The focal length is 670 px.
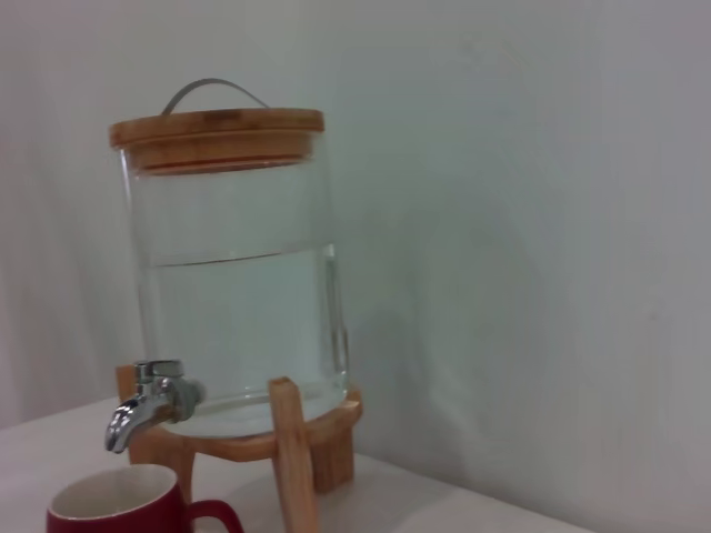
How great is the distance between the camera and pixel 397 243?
0.599 metres

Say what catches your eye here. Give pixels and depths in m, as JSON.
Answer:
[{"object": "pale wall", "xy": [534, 222], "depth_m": 0.500}]

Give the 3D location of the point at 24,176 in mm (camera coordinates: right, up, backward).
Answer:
(-595, 165, -1196)

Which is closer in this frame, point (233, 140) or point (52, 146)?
point (233, 140)

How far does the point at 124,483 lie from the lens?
46.5cm

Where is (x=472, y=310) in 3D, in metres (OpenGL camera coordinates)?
(0.090, -0.033, -0.553)

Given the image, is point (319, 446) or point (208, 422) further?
point (319, 446)

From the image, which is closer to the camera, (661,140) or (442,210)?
(661,140)

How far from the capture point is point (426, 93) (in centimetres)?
55.0

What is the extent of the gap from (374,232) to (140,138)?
238mm

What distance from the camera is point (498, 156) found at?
1.679ft

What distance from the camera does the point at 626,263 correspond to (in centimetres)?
45.8

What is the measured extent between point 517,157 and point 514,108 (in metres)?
0.035

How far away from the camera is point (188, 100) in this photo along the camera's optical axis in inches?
30.94

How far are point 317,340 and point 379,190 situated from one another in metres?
0.180

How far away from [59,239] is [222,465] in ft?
2.064

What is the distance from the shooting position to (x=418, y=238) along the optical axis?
0.580 m

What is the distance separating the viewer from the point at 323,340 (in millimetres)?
485
